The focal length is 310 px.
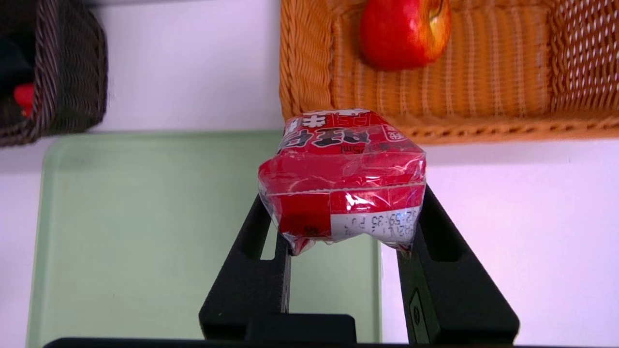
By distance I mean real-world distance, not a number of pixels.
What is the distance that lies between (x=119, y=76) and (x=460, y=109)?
0.392 m

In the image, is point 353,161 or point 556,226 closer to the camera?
point 353,161

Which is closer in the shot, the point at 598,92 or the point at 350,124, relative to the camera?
the point at 350,124

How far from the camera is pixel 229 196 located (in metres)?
0.342

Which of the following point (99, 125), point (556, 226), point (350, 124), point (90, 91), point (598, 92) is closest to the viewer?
point (350, 124)

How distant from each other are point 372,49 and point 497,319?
262 millimetres

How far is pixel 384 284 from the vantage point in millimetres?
318

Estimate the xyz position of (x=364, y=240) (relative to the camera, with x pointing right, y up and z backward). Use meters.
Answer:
(0.054, -0.067, -0.323)

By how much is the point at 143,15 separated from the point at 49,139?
0.191 m

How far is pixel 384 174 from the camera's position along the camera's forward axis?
0.077 m

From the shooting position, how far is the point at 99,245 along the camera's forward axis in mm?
352

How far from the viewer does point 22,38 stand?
1.150 ft

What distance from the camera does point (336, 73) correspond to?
0.333 meters

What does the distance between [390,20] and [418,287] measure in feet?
0.796

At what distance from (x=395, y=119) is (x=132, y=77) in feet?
1.026

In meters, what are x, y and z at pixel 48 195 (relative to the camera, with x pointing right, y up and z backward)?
(-0.311, -0.023, -0.366)

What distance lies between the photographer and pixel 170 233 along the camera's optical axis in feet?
1.130

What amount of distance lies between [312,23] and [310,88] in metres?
0.068

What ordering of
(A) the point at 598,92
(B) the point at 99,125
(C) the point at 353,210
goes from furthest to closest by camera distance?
(B) the point at 99,125
(A) the point at 598,92
(C) the point at 353,210

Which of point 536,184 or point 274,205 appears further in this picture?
point 536,184

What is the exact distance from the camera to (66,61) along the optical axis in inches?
11.76

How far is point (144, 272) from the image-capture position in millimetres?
343

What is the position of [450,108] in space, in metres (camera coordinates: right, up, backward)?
(0.142, 0.069, -0.319)
